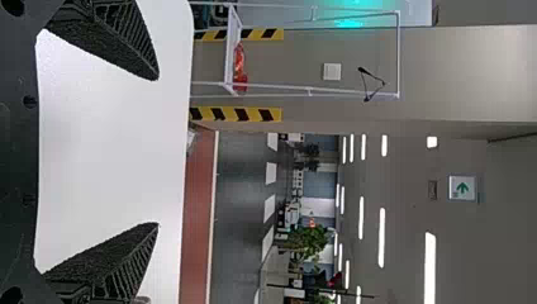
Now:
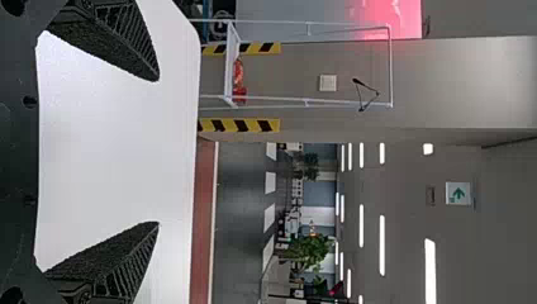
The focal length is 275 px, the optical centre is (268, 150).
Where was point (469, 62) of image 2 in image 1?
[480, 52]
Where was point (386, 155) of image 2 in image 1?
[389, 147]
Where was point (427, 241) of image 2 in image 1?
[428, 235]
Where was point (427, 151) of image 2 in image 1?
[431, 144]
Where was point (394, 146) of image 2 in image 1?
[398, 138]
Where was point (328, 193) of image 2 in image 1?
[329, 184]
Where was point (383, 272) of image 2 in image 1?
[381, 265]
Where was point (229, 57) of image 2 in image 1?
[230, 43]
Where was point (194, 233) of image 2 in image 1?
[193, 223]
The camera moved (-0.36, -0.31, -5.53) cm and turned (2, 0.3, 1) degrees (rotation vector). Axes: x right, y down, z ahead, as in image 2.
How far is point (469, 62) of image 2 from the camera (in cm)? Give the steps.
In image 1: (480, 52)
Lens distortion: small
With the camera's turn undone = (480, 52) rotated by (-2, -0.3, -1) degrees = (474, 59)
Shift in x = 474 − 469 = 5 px, too small to triangulate
Estimated depth ≈ 193.6 cm
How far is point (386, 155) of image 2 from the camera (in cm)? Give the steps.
In image 1: (389, 147)
Lens distortion: small
With the camera's turn undone = (389, 147) rotated by (-2, -0.3, -1) degrees = (387, 155)
Shift in x = 387 − 386 = 1 px, too small to triangulate
Estimated depth ≈ 585.3 cm
